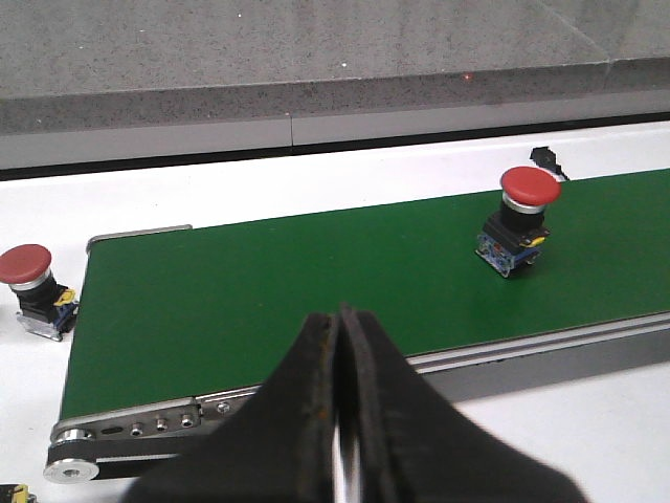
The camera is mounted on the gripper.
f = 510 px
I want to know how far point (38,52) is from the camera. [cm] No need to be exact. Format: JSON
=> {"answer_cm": 57}
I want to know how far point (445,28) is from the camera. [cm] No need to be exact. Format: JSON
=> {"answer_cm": 65}
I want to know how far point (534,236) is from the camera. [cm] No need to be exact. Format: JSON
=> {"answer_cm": 35}
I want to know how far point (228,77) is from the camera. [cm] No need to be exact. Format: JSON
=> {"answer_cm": 54}
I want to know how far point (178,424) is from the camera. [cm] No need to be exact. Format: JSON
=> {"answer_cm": 31}
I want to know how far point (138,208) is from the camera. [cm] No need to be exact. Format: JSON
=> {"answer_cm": 53}
